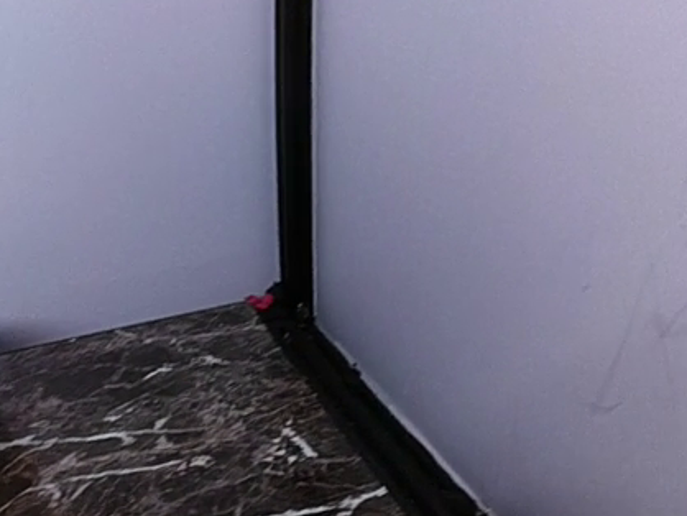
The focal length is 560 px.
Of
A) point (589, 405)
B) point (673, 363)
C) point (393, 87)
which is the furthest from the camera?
point (393, 87)

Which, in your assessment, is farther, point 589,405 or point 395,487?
point 395,487

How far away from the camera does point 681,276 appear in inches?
8.65

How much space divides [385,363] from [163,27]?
375 mm

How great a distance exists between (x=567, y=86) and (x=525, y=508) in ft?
0.87

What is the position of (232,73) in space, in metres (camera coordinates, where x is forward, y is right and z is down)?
(0.535, -0.111, -0.184)

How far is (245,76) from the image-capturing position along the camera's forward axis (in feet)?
1.78

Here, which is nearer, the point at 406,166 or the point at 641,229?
the point at 641,229

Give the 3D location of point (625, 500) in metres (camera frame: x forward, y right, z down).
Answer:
(0.257, 0.151, 0.129)

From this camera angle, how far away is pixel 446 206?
377 millimetres

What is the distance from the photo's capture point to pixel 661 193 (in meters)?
0.22

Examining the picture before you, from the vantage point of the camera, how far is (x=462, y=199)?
0.36m

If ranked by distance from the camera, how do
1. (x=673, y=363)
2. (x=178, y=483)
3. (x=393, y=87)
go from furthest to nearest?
(x=393, y=87)
(x=178, y=483)
(x=673, y=363)

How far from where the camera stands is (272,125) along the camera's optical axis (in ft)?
1.89

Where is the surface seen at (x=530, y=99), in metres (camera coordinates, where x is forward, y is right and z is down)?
(0.289, 0.101, -0.088)

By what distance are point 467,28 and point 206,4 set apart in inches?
11.35

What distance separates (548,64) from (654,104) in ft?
0.23

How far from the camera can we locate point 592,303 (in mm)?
271

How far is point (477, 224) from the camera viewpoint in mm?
348

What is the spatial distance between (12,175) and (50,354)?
174 mm

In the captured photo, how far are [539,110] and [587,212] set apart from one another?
62mm

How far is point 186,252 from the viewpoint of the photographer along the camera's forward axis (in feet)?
1.90
